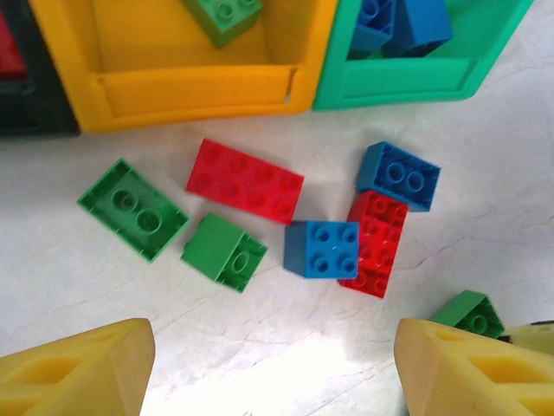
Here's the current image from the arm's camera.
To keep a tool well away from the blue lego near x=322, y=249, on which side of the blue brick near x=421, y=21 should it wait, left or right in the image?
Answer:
right
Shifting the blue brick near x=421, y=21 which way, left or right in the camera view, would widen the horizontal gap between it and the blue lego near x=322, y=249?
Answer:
right
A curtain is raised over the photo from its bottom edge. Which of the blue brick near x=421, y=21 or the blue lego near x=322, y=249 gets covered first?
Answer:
the blue lego
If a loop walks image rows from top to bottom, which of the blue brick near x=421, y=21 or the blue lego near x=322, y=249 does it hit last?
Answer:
the blue lego
